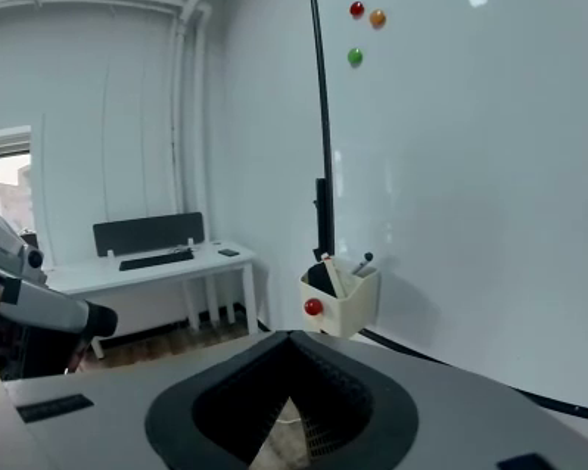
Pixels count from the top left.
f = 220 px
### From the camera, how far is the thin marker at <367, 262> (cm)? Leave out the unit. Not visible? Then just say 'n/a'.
37

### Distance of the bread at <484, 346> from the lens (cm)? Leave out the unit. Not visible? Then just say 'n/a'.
n/a

